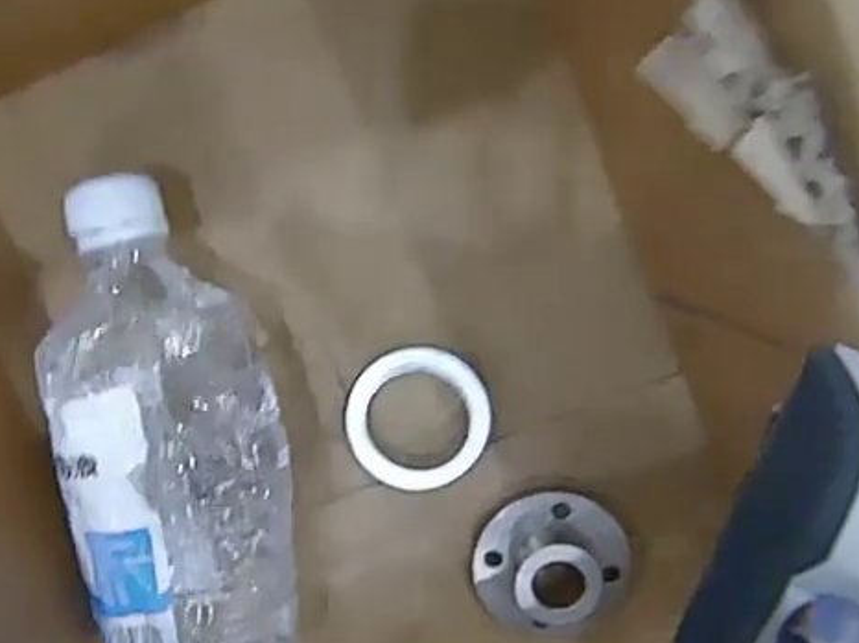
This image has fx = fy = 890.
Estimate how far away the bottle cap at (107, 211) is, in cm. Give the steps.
Real size ≈ 2.8 cm
Edge pixels: (66, 220), (161, 200)
Size in pixels = √((161 - 66)² + (220 - 200)²) = 97 px
Distance from the camera = focal length × real size / size in pixels = 890 × 2.8 / 97 = 25.7 cm
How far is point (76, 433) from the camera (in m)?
0.260
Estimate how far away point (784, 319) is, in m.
0.191
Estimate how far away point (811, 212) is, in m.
0.151
